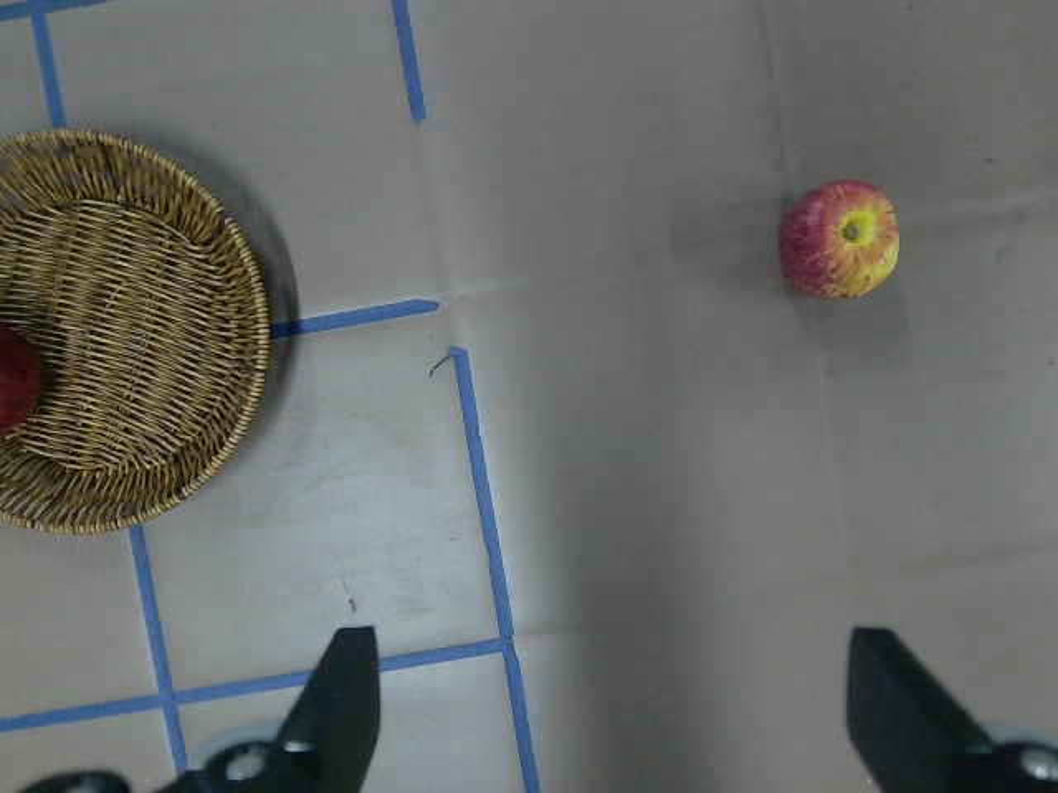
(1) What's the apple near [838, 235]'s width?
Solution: 6.5 centimeters.
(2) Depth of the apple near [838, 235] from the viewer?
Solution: 44.4 centimeters.
